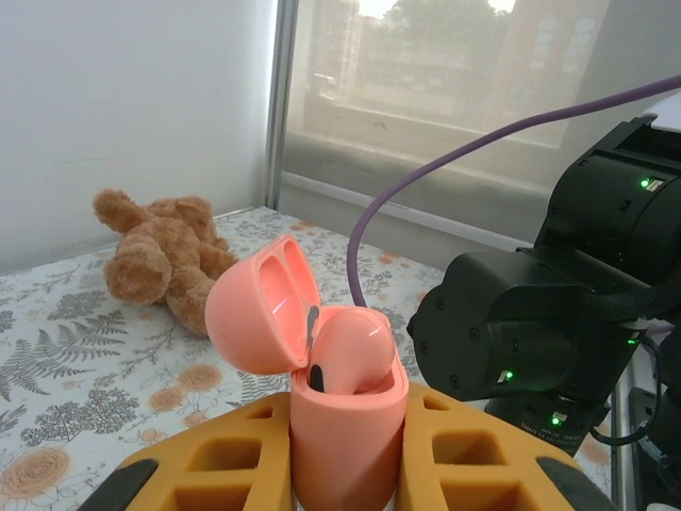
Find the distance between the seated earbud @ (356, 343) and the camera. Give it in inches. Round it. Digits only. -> 3
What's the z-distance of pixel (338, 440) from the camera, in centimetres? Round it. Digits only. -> 7
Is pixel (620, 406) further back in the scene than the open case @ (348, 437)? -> yes
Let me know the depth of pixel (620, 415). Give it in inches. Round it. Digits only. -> 18
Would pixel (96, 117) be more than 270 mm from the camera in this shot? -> yes
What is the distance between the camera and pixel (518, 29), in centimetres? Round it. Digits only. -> 70
